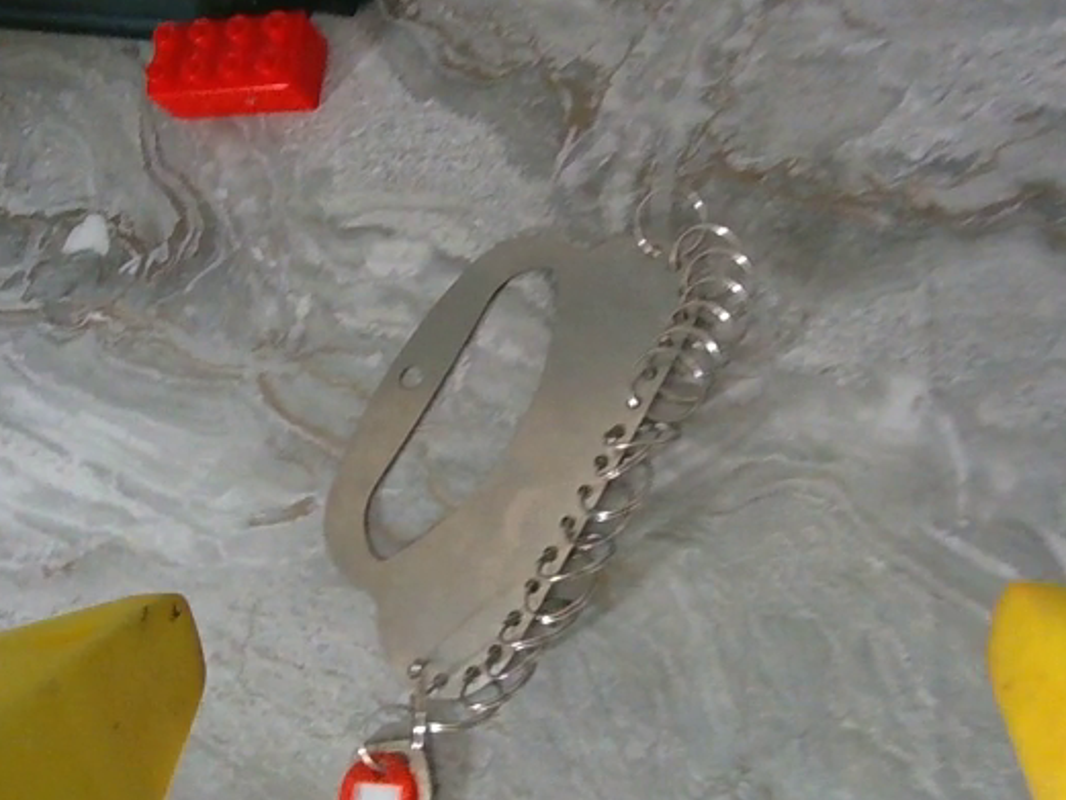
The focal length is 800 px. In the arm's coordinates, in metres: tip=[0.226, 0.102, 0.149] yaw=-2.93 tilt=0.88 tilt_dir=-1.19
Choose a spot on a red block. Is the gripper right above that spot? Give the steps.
Red block: pixel (244, 64)
Spot straight below the gripper: (698, 656)
Offset right in the picture ≈ -0.151 m
Offset up in the picture ≈ 0.208 m
Picture right, in the arm's axes = (cos(yaw), sin(yaw)) = (cos(-2.93), sin(-2.93)) = (-0.978, -0.210)
Picture up, in the arm's axes = (-sin(yaw), cos(yaw)) = (0.210, -0.978)
Move = offset right × picture right + offset up × picture up = -0.151 × (-0.978, -0.210) + 0.208 × (0.210, -0.978) = (0.191, -0.172) m
New position = tip + move = (0.226, 0.102) + (0.191, -0.172) = (0.417, -0.070) m
Distance to move = √(0.191² + (-0.172)²) = 0.257 m
Lined up (within 0.02 m)? 0.257 ≥ 0.02, so no
